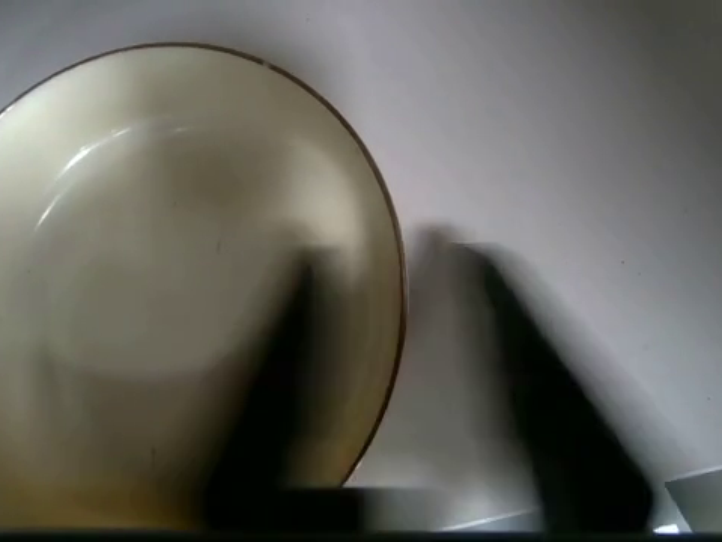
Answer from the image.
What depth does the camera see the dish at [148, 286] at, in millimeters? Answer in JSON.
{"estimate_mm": 167}

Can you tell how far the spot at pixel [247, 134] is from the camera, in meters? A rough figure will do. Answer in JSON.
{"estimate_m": 0.17}

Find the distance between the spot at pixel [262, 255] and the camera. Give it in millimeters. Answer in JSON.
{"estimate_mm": 164}

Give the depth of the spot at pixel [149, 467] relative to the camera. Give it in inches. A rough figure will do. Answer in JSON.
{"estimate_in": 6}

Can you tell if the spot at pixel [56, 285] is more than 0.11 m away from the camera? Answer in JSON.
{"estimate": true}

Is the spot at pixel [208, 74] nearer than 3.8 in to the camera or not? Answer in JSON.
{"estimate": false}

